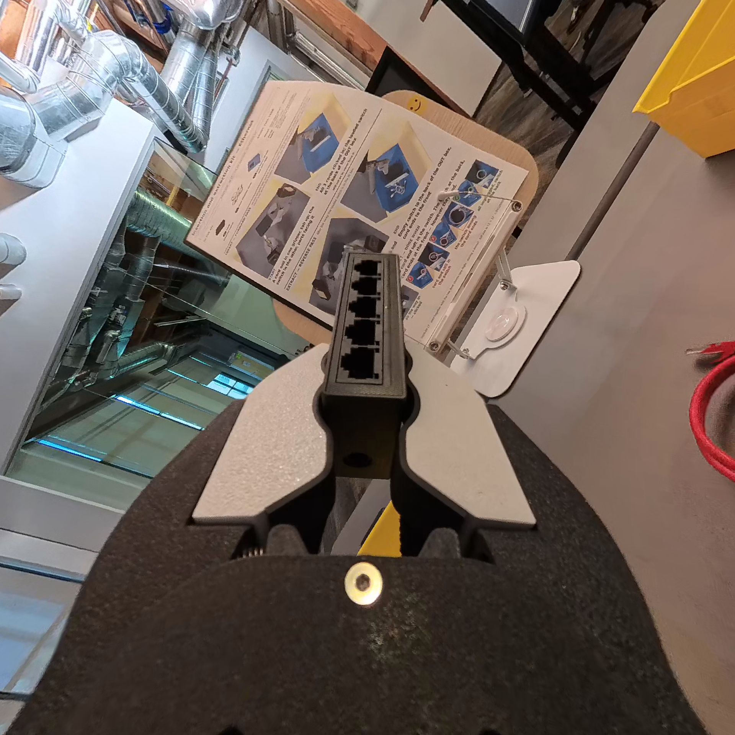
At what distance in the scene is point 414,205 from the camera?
393 mm

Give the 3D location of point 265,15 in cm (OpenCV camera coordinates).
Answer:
(-109.3, -377.1, 330.4)

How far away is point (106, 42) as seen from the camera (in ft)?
6.09

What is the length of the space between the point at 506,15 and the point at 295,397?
1.01 meters

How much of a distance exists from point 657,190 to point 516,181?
171mm

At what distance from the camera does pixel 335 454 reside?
10.4cm

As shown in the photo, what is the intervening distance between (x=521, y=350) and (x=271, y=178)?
0.43 metres

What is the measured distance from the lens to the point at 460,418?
0.290 ft

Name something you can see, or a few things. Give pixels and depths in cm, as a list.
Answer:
- grey desk [636, 318]: 32.5 cm

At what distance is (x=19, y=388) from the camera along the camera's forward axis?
7.564 ft

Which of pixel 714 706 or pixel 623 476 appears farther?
pixel 623 476

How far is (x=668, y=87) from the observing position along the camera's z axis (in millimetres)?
319

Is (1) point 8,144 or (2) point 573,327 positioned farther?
(1) point 8,144

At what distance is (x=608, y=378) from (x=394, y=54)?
2.941 feet

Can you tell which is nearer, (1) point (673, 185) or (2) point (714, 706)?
(2) point (714, 706)

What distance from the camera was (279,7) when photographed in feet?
9.98

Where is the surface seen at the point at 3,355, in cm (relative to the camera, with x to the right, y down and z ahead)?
(-264.7, -9.0, 224.1)

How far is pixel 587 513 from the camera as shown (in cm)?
6.4
